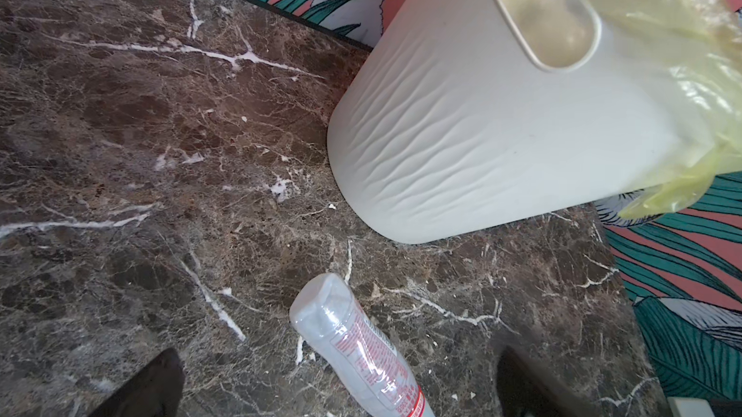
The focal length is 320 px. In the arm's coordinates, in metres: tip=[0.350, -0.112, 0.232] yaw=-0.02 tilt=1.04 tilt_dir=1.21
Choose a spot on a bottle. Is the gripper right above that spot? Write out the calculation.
Bottle: pixel (328, 318)
Where the gripper would land: (211, 363)
Error right in the picture ≈ 0.074 m
Error up in the picture ≈ 0.029 m
Picture right, in the arm's axes = (cos(yaw), sin(yaw)) = (cos(-0.02), sin(-0.02)) = (1.000, -0.020)
Picture up, in the arm's axes = (-sin(yaw), cos(yaw)) = (0.020, 1.000)
Move = error right × picture right + error up × picture up = 0.074 × (1.000, -0.020) + 0.029 × (0.020, 1.000) = (0.075, 0.028) m
Goal = tip + move = (0.350, -0.112) + (0.075, 0.028) = (0.425, -0.084) m
Distance to move = √(0.075² + 0.028²) = 0.080 m
Lined up (within 0.02 m)? 0.080 ≥ 0.02, so no
